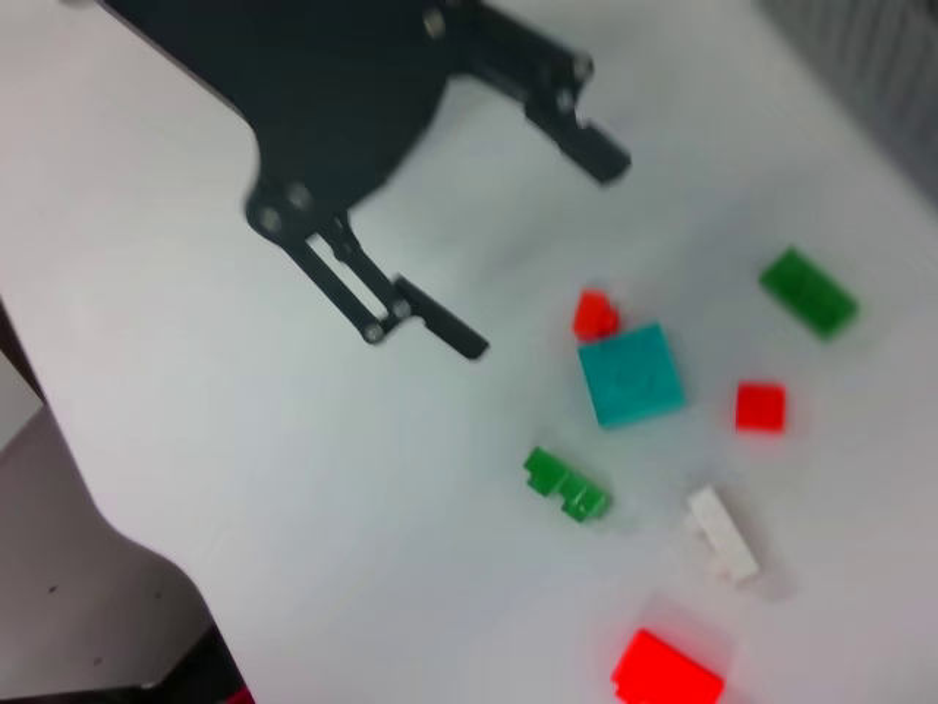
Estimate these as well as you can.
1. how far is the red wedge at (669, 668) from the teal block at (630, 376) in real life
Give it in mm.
99
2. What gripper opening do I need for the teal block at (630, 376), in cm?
3
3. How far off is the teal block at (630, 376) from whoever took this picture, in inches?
13
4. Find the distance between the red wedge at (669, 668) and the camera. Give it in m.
0.29
